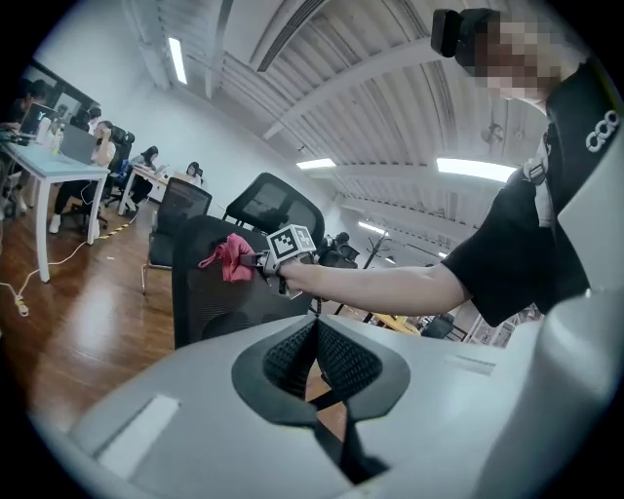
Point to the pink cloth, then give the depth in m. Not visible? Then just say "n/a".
(230,257), 0.35 m
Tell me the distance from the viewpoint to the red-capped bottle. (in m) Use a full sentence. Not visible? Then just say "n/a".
n/a
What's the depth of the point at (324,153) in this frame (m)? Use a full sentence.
The camera is separated from the point at (324,153) by 3.21 m.
